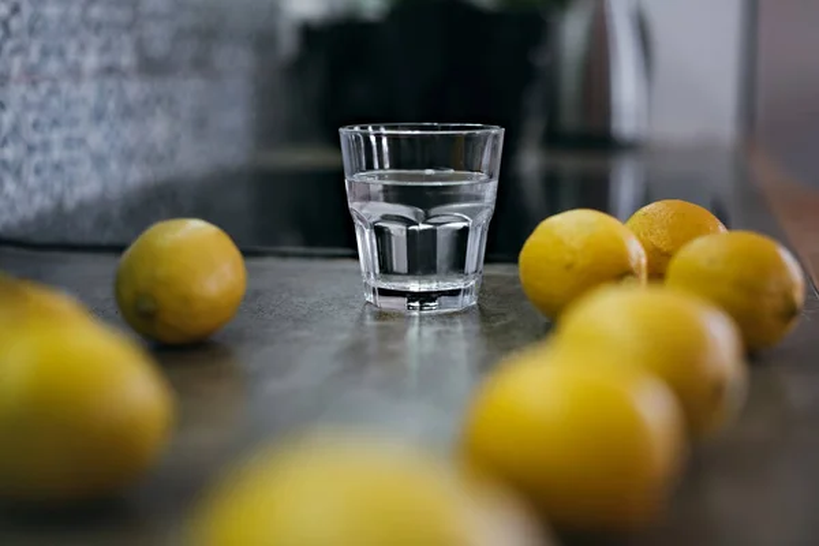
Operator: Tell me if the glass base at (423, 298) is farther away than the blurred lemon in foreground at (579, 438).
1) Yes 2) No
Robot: 1
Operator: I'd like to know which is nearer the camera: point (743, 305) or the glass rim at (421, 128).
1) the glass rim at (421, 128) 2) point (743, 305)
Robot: 2
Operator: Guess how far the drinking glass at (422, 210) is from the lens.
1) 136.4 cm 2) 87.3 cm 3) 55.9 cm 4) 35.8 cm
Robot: 2
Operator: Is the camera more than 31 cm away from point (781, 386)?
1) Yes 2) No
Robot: 1
